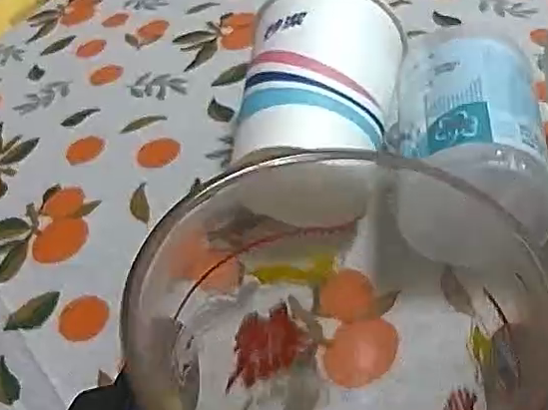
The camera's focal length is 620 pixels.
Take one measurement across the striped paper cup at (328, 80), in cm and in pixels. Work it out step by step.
Actual size ≈ 5.6 cm
Edge pixels: (251, 64), (395, 94)
Size in pixels = √((395 − 251)² + (94 − 64)²) = 147 px
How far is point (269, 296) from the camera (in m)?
0.11
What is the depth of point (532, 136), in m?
0.20
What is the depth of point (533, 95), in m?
0.22
